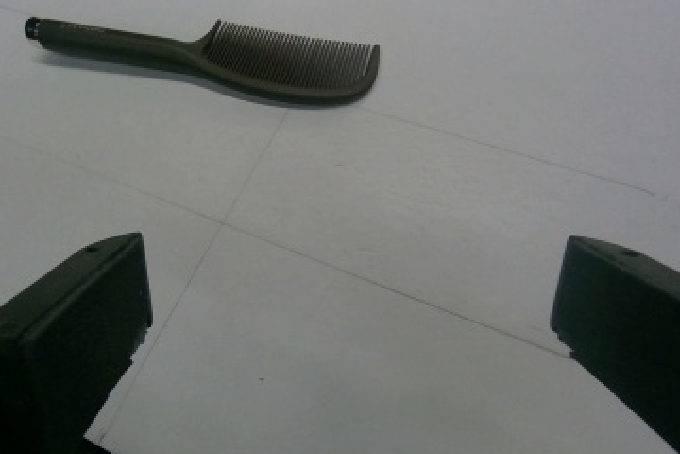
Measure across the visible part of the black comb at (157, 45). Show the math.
Real size ~ 21.7 cm
Opposite edges: (25, 25), (372, 80)
Size in the image = sqrt((372 - 25)**2 + (80 - 25)**2) = 351 px
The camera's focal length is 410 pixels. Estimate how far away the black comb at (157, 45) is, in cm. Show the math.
Distance from the camera = focal length * real size / size in the image = 410 * 21.7 / 351 = 25.3 cm
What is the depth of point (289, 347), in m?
0.18
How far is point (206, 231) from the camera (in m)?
0.21
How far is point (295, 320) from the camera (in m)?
0.18
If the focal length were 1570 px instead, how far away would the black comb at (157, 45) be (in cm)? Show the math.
Distance from the camera = focal length * real size / size in the image = 1570 * 21.7 / 351 = 97.1 cm
